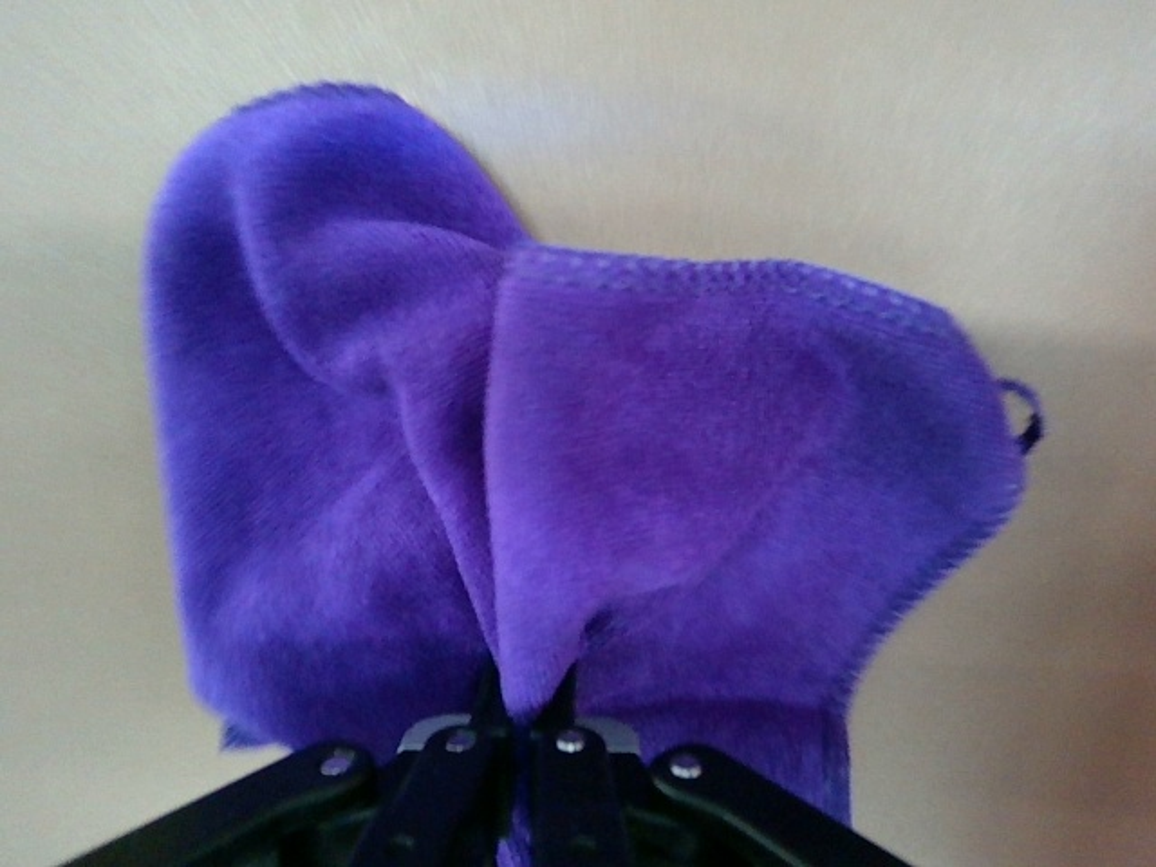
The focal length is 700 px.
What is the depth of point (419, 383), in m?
0.129
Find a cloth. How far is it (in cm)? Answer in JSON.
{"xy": [596, 488], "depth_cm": 13.2}
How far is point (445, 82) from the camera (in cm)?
13.1
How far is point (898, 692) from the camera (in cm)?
16.8
